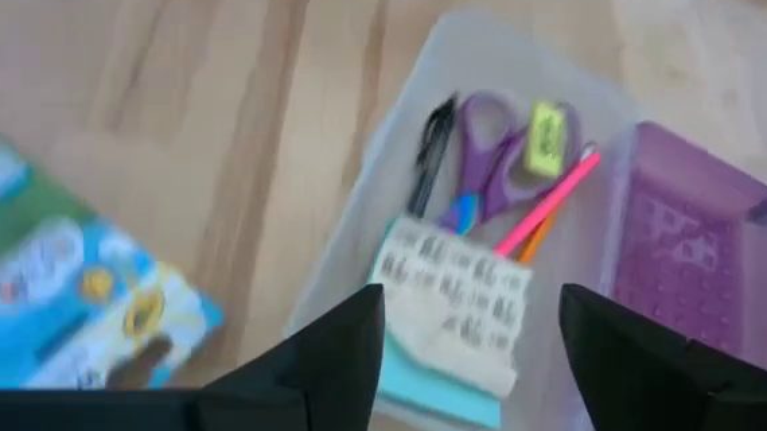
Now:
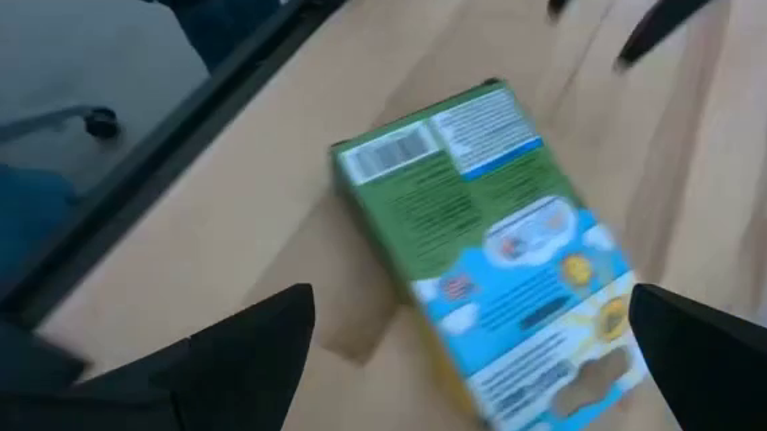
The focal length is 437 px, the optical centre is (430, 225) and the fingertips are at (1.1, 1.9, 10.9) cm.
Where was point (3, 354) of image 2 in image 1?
out of view
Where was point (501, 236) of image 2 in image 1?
out of view
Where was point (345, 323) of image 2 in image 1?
out of view
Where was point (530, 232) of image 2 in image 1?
[35, 264]
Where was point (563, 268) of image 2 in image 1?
[80, 287]
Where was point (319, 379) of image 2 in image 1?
out of view
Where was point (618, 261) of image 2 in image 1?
[140, 258]
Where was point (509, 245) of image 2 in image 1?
[10, 286]
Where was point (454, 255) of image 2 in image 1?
out of view
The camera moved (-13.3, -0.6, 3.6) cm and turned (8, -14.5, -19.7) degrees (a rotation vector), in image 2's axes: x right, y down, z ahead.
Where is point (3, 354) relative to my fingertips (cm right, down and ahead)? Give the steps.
In image 1: out of view, so can't triangulate
Depth ≈ 12.2 cm
Right of the camera = (x - centre x) · depth / focal length = (3 - 430) · 12.2 / 437 = -11.9 cm
Down from the camera = (y - centre y) · depth / focal length = (354 - 225) · 12.2 / 437 = 3.6 cm
Offset = (right, down, depth) - fingertips = (-11.9, 3.6, 12.2) - (1.1, 1.9, 10.9) = (-13.0, 1.7, 1.3) cm
Is that point where the fingertips would close? no
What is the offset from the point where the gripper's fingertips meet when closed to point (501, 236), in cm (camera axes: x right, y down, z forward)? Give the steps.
In image 1: out of view, so can't triangulate
Depth ≈ 14.4 cm
Right of the camera = (x - centre x) · depth / focal length = (501 - 430) · 14.4 / 437 = 2.3 cm
Down from the camera = (y - centre y) · depth / focal length = (236 - 225) · 14.4 / 437 = 0.4 cm
Offset = (right, down, depth) - fingertips = (2.3, 0.4, 14.4) - (1.1, 1.9, 10.9) = (1.2, -1.5, 3.5) cm
Is that point where the fingertips would close? no
